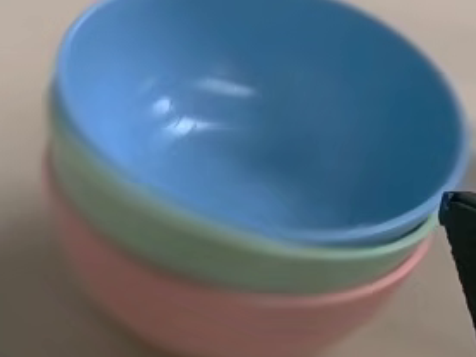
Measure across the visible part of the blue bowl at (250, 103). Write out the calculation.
Physical size ~ 13.2 cm
Endpoints: (60, 48), (464, 166)
Apparent size = sqrt((464 - 60)**2 + (166 - 48)**2) = 421 px
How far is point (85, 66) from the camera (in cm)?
24.1
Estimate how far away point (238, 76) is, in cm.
28.2
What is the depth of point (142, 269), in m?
0.194
